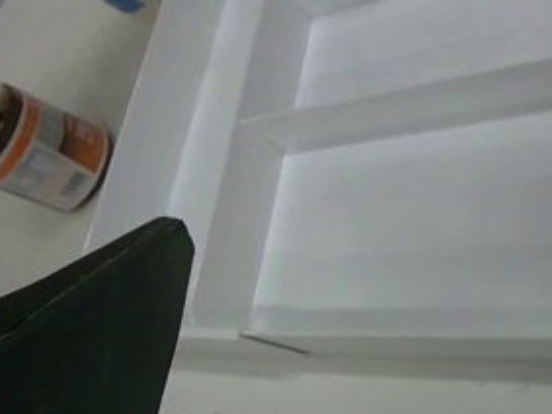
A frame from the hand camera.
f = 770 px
Operator: What's the range from the camera to the surface at (116, 307)?
Robot: 12.0 centimetres
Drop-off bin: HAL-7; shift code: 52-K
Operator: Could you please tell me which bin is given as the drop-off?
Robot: HAL-7.
Operator: Let me know the depth of the surface at (231, 65).
Robot: 46.6 centimetres
Operator: Camera distance of the small orange-labelled jar near (22, 141)?
Robot: 48.6 centimetres
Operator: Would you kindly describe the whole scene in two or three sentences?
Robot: A white tray with raised dividers fills much of the view, and the compartments in sight look empty. To its left, a cylindrical container with an orange and white label rests on a light surface. A dark, pointed piece, probably part of the gripper, reaches in from the lower left, and a bit of something blue shows at the top edge.
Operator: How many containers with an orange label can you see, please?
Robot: Just one.
Operator: Verify: the surface at (301, 180) has smaller depth from the camera than the surface at (350, 356). True or false?
Robot: False
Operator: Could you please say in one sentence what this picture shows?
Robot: The picture shows an empty white divided tray on a pale surface, with an orange-labelled container beside it and a dark gripper part in the foreground.
